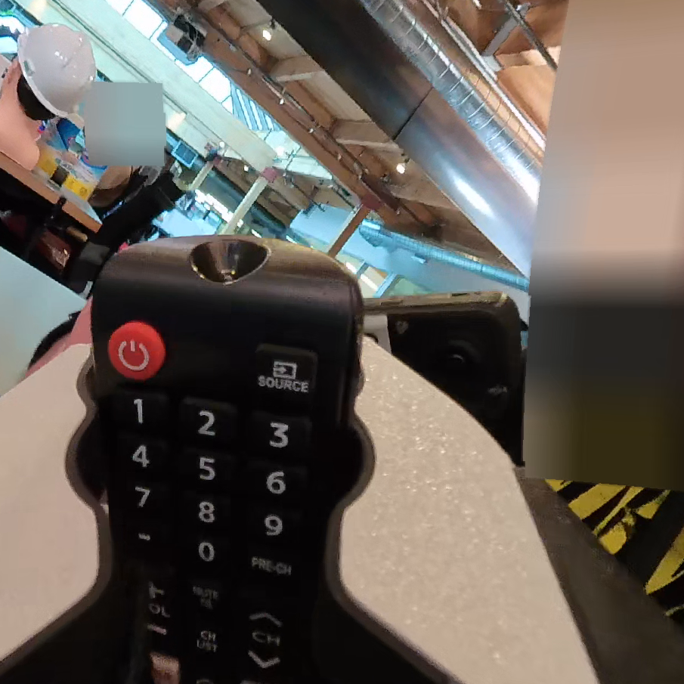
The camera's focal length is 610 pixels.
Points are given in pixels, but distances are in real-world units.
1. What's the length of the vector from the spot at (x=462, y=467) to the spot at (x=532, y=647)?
29 mm
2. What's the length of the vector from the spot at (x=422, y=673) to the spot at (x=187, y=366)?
52 mm
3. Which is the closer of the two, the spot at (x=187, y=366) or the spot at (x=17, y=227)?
the spot at (x=187, y=366)
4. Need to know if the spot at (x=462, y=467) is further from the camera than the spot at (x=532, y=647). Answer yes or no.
yes
